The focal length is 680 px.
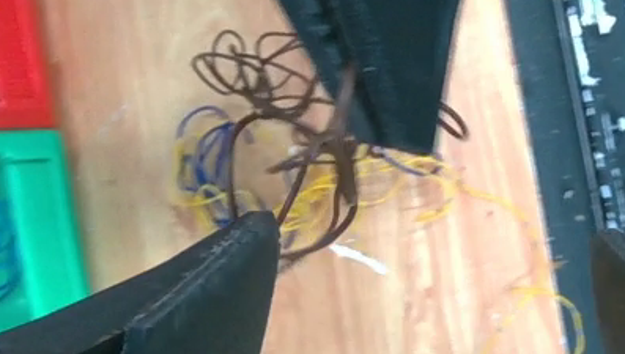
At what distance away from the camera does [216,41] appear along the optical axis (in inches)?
16.04

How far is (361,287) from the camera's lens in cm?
39.4

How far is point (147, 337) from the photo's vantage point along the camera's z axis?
90mm

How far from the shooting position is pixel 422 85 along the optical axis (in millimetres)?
113

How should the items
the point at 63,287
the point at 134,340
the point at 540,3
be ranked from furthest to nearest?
the point at 540,3, the point at 63,287, the point at 134,340

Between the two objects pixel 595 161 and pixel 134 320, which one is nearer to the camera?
pixel 134 320

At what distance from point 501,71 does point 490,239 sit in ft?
0.33

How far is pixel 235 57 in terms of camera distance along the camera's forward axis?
406 millimetres

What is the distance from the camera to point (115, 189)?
1.340 ft

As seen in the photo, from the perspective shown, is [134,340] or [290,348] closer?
[134,340]

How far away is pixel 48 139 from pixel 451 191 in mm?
217

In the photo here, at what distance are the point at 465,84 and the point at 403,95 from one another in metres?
0.29

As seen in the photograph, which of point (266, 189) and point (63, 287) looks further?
point (266, 189)

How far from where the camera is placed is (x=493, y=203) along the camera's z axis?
0.39 metres

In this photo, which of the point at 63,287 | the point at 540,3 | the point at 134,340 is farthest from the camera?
the point at 540,3

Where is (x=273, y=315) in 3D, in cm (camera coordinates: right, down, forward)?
(-2.0, 7.8, 39.7)

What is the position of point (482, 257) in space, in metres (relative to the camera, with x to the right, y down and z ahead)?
(0.100, 0.047, 0.388)

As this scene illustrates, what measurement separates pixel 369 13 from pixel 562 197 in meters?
0.32

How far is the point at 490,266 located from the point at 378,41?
307 mm

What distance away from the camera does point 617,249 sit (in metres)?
0.12

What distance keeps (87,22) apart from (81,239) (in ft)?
0.41

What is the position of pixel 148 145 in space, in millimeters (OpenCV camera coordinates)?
(-90, -18, 408)

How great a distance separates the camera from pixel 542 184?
39.0cm
